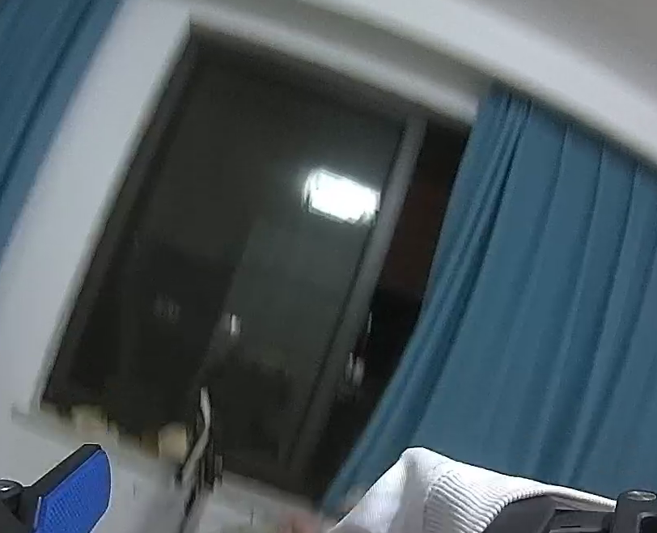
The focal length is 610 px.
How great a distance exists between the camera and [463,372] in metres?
1.898

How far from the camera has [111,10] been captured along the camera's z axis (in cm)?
194.2

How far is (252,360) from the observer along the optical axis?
6.546 ft

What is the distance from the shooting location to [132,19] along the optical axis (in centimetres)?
199.9

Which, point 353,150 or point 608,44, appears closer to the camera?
point 608,44

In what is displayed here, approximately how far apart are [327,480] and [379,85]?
4.525ft

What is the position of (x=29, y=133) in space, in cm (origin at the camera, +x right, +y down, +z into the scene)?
(-98.1, -46.0, 181.4)

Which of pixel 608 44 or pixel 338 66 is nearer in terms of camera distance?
pixel 608 44

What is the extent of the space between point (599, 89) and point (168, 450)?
1.933 meters

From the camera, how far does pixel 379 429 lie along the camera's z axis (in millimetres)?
1818

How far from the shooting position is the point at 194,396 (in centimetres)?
194.1

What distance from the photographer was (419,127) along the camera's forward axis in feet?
7.123

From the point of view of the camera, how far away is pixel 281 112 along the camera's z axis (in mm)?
2127

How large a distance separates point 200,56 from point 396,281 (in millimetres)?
1085

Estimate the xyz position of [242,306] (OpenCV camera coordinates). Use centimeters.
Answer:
(-28.8, 13.5, 201.6)

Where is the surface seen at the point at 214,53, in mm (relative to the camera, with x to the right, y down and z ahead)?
(-400, -788, 2109)

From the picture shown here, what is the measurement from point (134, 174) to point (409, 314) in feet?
3.494

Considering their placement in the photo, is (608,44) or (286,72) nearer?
(608,44)

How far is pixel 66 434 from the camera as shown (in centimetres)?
176.1

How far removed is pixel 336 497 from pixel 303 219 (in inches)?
36.58

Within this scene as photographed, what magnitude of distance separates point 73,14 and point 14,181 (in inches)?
25.18
